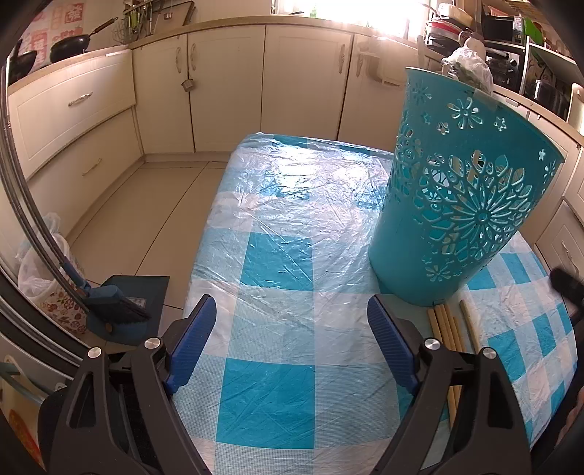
closest to cam between the spot at pixel (334, 282) and the teal basket seen at (464, 205)?
teal basket seen at (464, 205)

Tell me how far into the scene the loose chopsticks seen at (447, 331) sits, measured from the camera. Give it in m. Digits only.
0.14

What's the range from the camera to the spot at pixel (453, 343)? Give it in m. Digits only.
0.13

